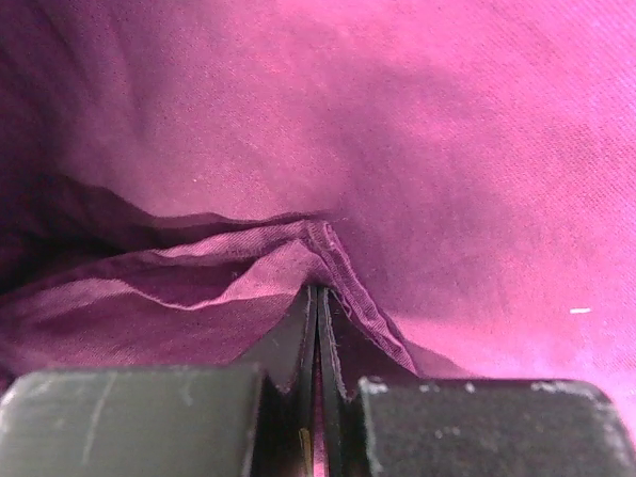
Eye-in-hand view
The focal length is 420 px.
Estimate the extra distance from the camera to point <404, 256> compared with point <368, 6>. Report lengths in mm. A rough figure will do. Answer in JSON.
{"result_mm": 38}
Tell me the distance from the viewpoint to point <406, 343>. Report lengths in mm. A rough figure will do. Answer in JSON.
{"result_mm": 143}
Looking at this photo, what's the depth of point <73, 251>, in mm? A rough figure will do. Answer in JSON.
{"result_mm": 175}
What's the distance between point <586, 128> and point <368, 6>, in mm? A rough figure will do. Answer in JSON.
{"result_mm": 48}
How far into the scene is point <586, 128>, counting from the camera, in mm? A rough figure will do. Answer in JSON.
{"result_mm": 79}
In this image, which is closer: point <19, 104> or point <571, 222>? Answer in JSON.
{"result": "point <571, 222>"}
